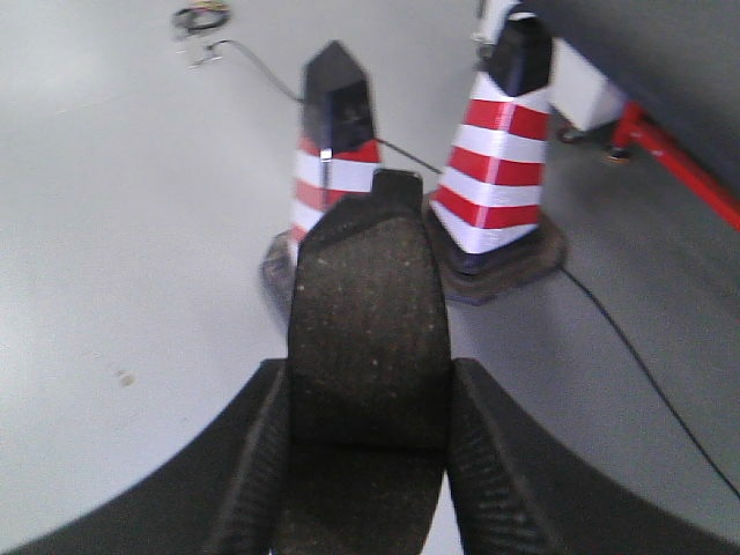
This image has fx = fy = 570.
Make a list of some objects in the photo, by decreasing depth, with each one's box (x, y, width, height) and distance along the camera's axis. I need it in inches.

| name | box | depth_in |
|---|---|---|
| red white striped post | [428, 7, 136, 297] | 52.5 |
| red white striped post | [291, 42, 89, 222] | 39.8 |

